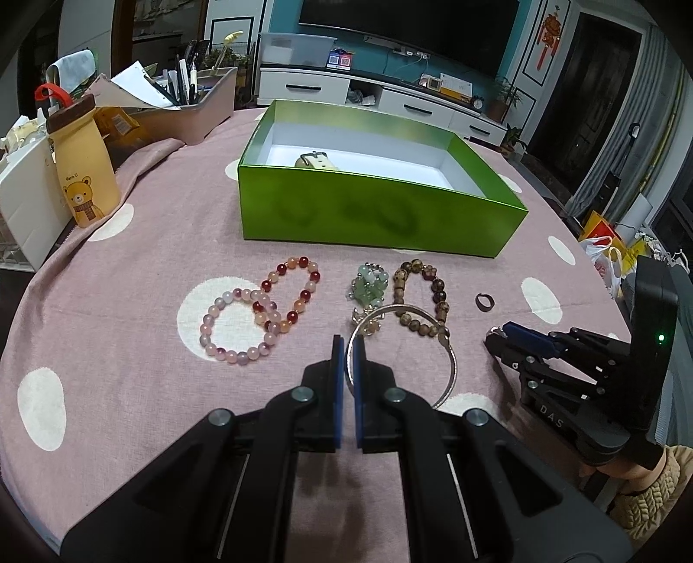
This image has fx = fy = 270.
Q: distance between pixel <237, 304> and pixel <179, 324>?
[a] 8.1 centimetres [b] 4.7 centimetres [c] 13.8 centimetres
b

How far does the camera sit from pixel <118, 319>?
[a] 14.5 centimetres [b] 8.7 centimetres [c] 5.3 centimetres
a

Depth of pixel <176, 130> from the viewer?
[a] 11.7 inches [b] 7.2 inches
a

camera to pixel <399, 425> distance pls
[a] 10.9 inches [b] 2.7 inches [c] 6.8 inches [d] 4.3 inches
b

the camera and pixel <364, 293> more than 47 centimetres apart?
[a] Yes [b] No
b

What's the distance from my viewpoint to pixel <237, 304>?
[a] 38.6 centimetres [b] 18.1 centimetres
b

